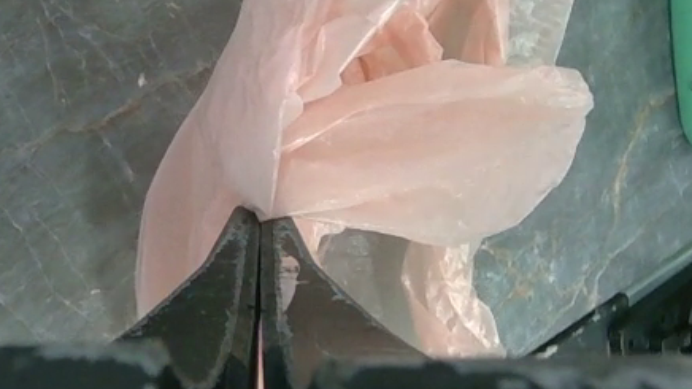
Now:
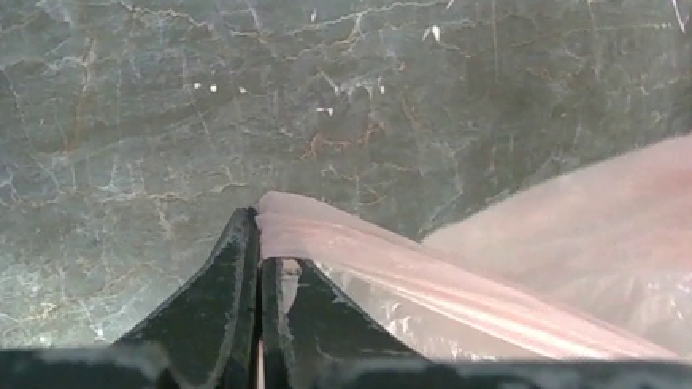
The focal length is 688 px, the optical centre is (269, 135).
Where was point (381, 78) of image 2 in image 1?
out of view
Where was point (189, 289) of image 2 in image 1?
on the gripper
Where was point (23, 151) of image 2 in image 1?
out of view
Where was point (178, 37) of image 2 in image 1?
out of view
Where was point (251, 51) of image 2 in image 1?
out of view
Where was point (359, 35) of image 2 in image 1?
out of view
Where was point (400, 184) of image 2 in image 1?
out of view
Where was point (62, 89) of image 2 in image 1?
out of view
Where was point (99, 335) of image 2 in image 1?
out of view
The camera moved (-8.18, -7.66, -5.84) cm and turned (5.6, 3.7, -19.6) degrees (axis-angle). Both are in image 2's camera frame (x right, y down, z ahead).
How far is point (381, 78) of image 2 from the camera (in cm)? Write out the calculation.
Same point in image 1: out of view, so can't triangulate
Estimated depth ~ 32.1 cm
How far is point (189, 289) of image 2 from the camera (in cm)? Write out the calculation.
Same point in image 1: it moves with the camera, so can't triangulate
Estimated depth ~ 9.9 cm
